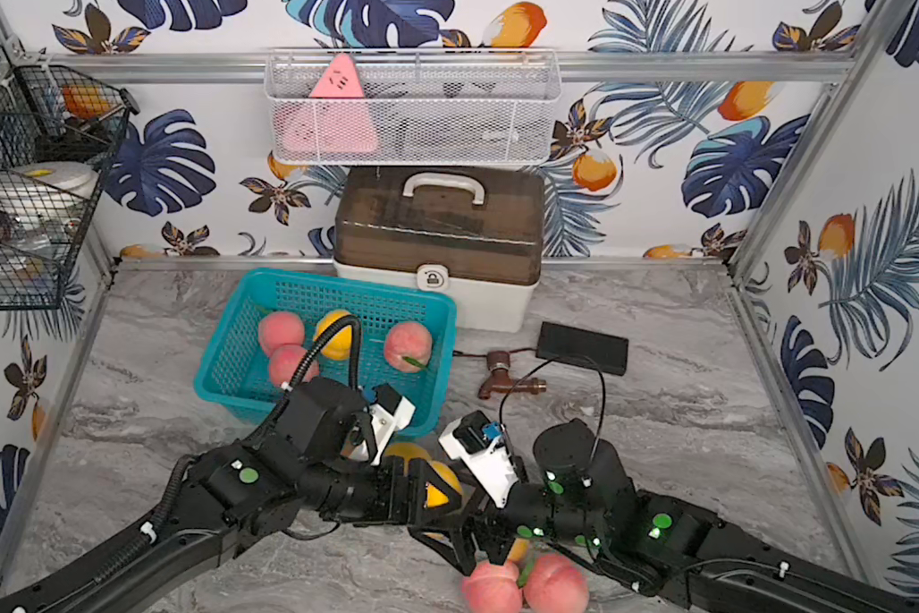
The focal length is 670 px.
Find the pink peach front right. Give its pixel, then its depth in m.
(555, 591), 0.800 m
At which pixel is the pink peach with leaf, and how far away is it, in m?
(282, 327), 1.056 m
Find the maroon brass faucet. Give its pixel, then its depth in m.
(500, 362), 1.069 m
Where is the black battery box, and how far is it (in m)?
(573, 345), 1.100 m
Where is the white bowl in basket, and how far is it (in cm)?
(46, 199), 81.6 cm
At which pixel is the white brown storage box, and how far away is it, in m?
(473, 229), 1.095 m
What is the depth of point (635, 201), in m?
1.179
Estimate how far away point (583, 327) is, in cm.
114.0
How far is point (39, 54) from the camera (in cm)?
94.5
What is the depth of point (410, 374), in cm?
106.7
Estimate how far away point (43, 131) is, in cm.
99.7
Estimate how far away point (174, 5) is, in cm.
90.2
